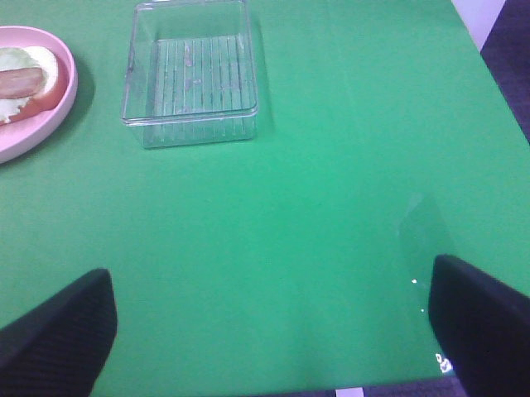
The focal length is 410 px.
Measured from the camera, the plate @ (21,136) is 43.3 cm away.
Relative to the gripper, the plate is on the left.
